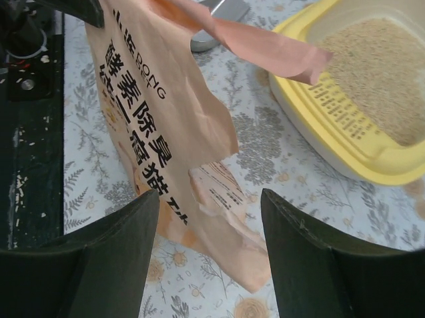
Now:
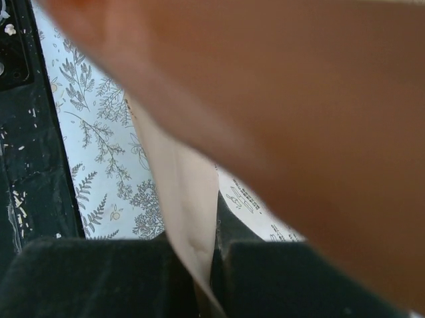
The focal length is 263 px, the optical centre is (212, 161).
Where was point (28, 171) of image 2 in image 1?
[32, 162]
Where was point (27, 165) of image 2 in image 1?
[33, 157]
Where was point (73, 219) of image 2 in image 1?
[57, 203]
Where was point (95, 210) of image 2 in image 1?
[76, 198]
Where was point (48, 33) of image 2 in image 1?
[71, 64]
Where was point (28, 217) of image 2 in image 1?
[24, 197]
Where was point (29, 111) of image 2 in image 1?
[44, 118]
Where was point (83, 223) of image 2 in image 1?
[64, 207]
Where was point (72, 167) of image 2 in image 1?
[66, 163]
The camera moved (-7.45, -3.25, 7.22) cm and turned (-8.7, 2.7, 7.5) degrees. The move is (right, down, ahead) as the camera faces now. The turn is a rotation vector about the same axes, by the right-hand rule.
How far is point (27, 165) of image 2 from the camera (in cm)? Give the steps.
In image 1: (33, 157)
Lens distortion: small
Corrected for the turn = (33, 157) rotated by (8.7, -2.7, -7.5) degrees = (11, 141)
Disparity in y = 141 − 165 = -24 px
Pixels from centre = 141 − 161 = -20 px
Depth = (focal length × move down − pixels from centre × move ahead) ÷ disparity = (263 × (-3.25) − (-20) × 7.22) ÷ (-24) = (-854.75 − (-144.4)) ÷ (-24) = -710.35 ÷ (-24) = 29.6 cm
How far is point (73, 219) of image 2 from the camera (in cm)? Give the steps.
In image 1: (57, 203)
Lens distortion: small
Corrected for the turn = (57, 203) rotated by (8.7, -2.7, -7.5) degrees = (47, 184)
Disparity in y = 184 − 219 = -35 px
Pixels from centre = 184 − 161 = 23 px
Depth = (focal length × move down − pixels from centre × move ahead) ÷ disparity = (263 × (-3.25) − 23 × 7.22) ÷ (-35) = (-854.75 − 166.06) ÷ (-35) = -1020.81 ÷ (-35) = 29.2 cm
